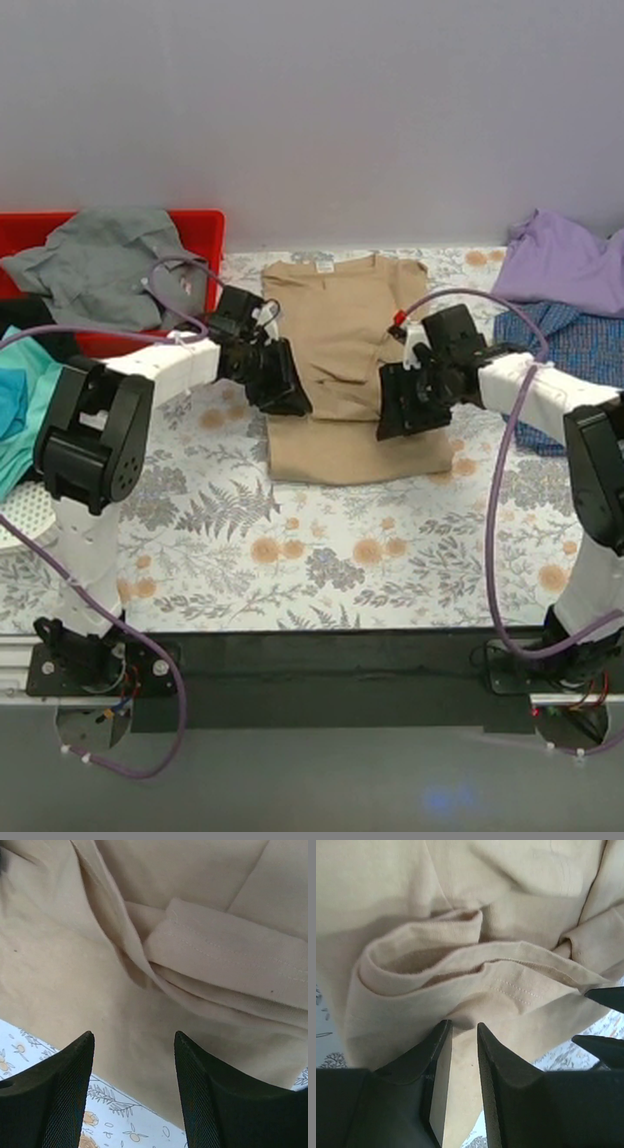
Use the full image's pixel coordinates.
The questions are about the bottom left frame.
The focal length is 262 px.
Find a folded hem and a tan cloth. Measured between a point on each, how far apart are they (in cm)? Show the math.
Folded hem: at (242, 966), depth ~ 12.5 cm
Tan cloth: at (56, 960), depth ~ 19.0 cm
Offset across the image ~ 11.0 cm
Depth offset = 19.0 - 12.5 = 6.5 cm
Straight-line distance = sqrt(offset across the image**2 + depth offset**2) = sqrt(11.0**2 + 6.5**2) = 12.8 cm
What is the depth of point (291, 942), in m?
0.120
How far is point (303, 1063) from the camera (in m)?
0.143
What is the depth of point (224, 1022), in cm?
14.6
